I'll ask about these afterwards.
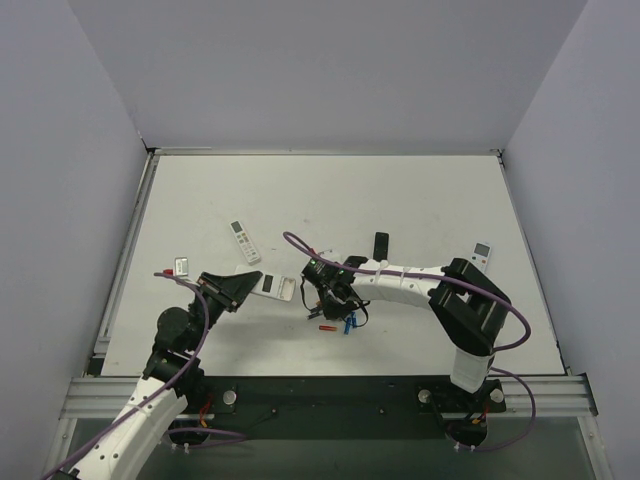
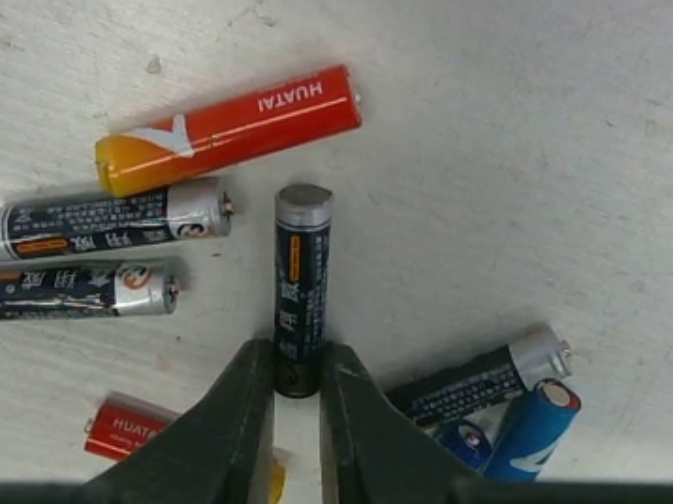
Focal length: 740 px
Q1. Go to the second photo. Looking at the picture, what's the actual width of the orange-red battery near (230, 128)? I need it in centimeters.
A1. 1.0 cm.

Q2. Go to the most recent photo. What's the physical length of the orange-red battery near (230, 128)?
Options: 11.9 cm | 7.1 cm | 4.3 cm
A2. 4.3 cm

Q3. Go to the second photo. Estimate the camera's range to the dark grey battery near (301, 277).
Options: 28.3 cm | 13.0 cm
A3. 13.0 cm

